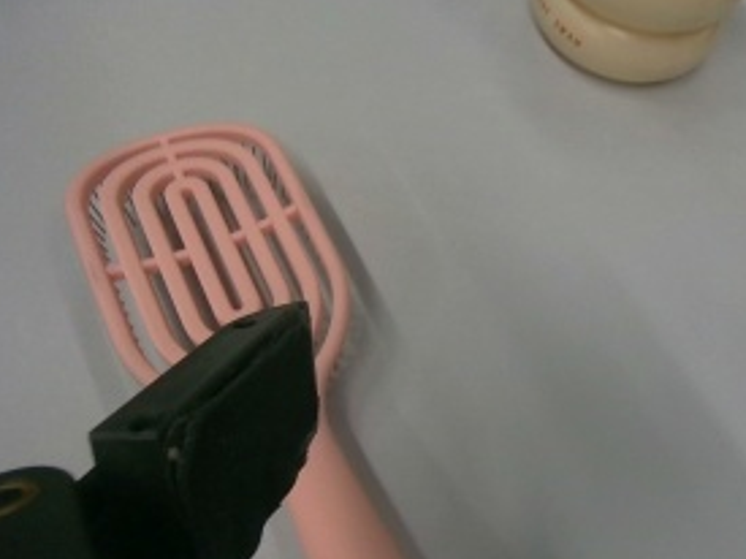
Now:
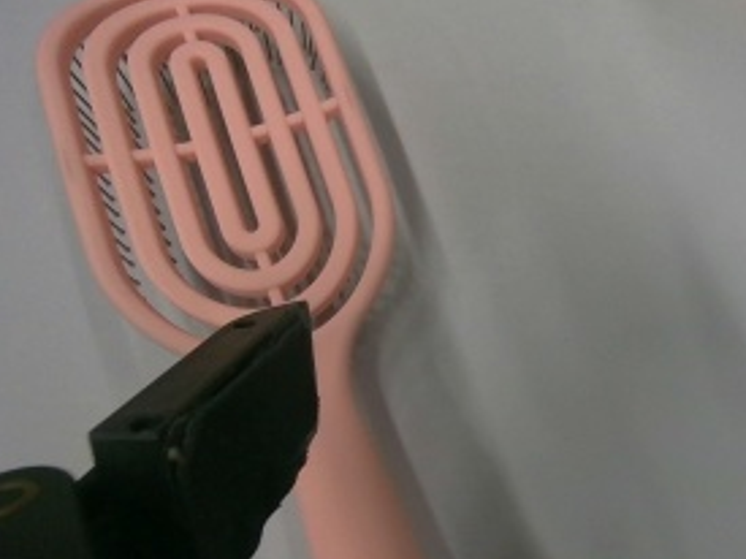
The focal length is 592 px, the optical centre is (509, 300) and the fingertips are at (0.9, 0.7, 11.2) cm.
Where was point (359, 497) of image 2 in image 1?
[345, 512]
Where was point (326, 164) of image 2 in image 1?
[292, 253]
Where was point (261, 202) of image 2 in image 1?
[243, 287]
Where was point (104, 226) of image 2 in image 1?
[123, 318]
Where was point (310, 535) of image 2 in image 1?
[307, 548]
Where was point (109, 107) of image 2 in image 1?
[122, 231]
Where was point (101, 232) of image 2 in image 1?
[122, 322]
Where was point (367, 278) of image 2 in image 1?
[332, 335]
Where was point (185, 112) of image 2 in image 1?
[179, 228]
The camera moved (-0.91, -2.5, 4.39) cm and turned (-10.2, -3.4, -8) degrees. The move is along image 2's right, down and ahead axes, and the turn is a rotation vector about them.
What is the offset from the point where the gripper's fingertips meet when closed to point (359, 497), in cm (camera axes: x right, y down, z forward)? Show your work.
Same point in image 1: (345, 512)
Lens distortion: small
With the camera's turn undone = (345, 512) rotated by (10.2, 3.4, 8) degrees = (369, 376)
Disparity in y = 376 − 497 = -121 px
Pixels from centre = 376 − 300 = 76 px
Depth = (focal length × move down − pixels from centre × move ahead) ÷ disparity = (592 × (-2.5) − 76 × 4.39) ÷ (-121) = (-1480 − 333.64) ÷ (-121) = -1813.64 ÷ (-121) = 15.0 cm
Right of the camera = (x − centre x) × depth ÷ focal length = (359 − 509) × 15.0 ÷ 592 = -3.8 cm
Down from the camera = (y − centre y) × depth ÷ focal length = (497 − 300) × 15.0 ÷ 592 = 5.0 cm
From the fingertips = (right, down, depth) − fingertips = (-3.8, 5.0, 15.0) − (0.9, 0.7, 11.2) = (-4.7, 4.3, 3.8) cm
Between the fingers? no
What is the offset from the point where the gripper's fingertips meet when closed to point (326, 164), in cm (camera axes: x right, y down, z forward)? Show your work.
Same point in image 1: (292, 253)
Lens distortion: small
With the camera's turn undone = (292, 253) rotated by (10.2, 3.4, 8) degrees = (340, 118)
Disparity in y = 118 − 164 = -46 px
Pixels from centre = 118 − 300 = -182 px
Depth = (focal length × move down − pixels from centre × move ahead) ÷ disparity = (592 × (-2.5) − (-182) × 4.39) ÷ (-46) = (-1480 − (-798.98)) ÷ (-46) = -681.02 ÷ (-46) = 14.8 cm
Right of the camera = (x − centre x) × depth ÷ focal length = (326 − 509) × 14.8 ÷ 592 = -4.6 cm
Down from the camera = (y − centre y) × depth ÷ focal length = (164 − 300) × 14.8 ÷ 592 = -3.4 cm
From the fingertips = (right, down, depth) − fingertips = (-4.6, -3.4, 14.8) − (0.9, 0.7, 11.2) = (-5.5, -4.1, 3.6) cm
Between the fingers? no
